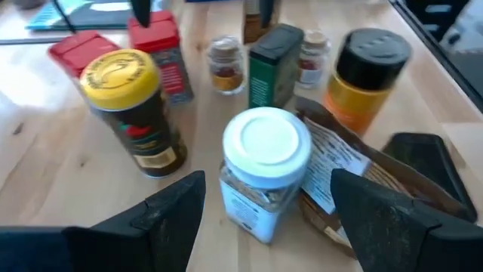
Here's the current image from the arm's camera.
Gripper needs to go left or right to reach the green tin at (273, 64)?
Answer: right
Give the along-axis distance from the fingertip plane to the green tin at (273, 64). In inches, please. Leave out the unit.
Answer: 4.8
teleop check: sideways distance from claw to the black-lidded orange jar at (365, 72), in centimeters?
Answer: 7.1 to the right
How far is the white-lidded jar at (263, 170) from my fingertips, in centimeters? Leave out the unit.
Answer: 0.6
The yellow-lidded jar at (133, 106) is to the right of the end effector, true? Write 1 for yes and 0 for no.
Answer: 0
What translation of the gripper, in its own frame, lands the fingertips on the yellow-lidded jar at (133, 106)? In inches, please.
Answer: 3.2 to the left; 0.8 up; 2.2 forward
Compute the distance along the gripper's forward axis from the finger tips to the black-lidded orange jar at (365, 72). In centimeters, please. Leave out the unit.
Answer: 7.1
